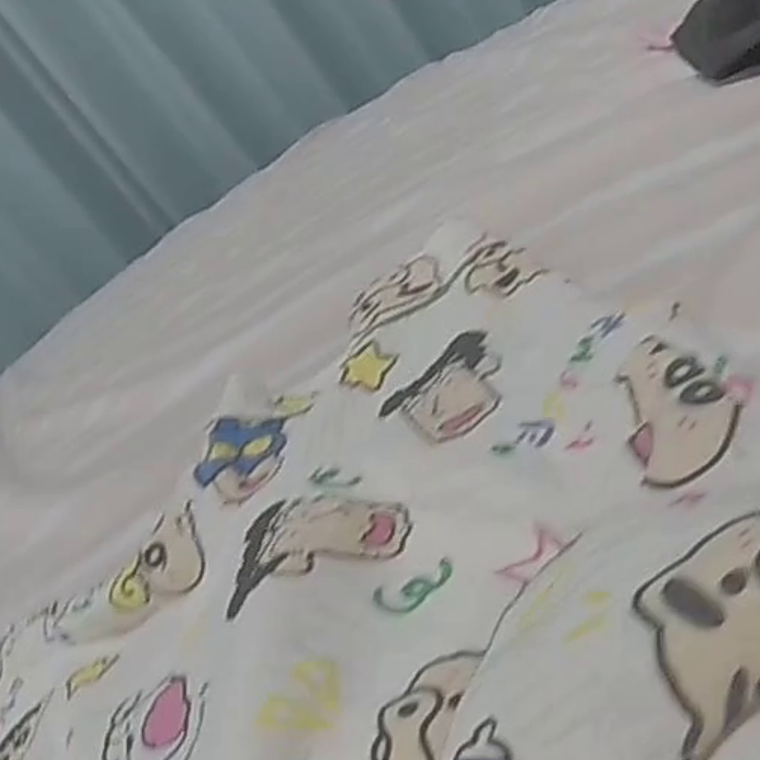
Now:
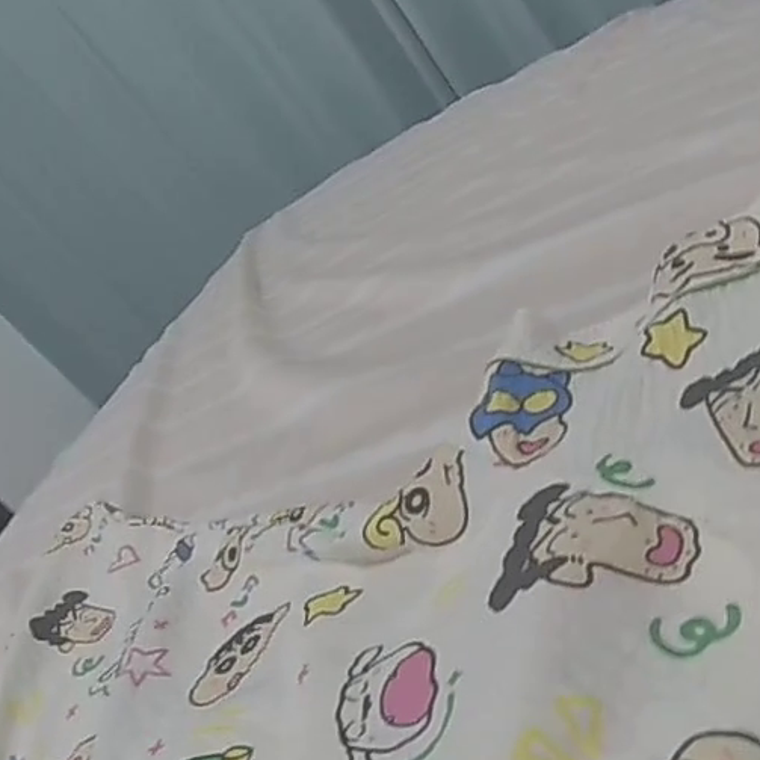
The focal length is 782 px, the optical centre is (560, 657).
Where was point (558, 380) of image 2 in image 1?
[272, 426]
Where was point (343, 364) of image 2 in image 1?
[82, 475]
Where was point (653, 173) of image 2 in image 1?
[348, 249]
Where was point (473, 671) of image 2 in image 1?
[219, 675]
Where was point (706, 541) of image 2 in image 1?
[415, 518]
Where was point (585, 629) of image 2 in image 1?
[312, 606]
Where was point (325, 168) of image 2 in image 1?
[52, 316]
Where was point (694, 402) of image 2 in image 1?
[391, 411]
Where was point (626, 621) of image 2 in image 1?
[350, 595]
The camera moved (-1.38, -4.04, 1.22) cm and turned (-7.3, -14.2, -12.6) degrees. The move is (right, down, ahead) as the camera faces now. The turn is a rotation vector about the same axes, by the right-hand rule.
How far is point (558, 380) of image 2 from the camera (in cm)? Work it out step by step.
In image 1: (272, 426)
Lens distortion: too large to triangulate
Depth by eye ≈ 27.5 cm
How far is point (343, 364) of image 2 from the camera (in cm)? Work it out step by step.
In image 1: (82, 475)
Lens distortion: too large to triangulate
Depth by eye ≈ 45.7 cm
